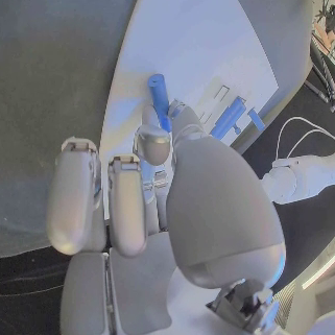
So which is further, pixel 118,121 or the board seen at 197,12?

pixel 118,121

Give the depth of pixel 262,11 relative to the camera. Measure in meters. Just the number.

0.090

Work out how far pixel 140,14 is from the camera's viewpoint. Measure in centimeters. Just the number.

6.5

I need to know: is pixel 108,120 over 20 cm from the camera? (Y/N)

N.

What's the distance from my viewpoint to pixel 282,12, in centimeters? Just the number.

9.6

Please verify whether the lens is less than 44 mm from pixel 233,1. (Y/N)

N.

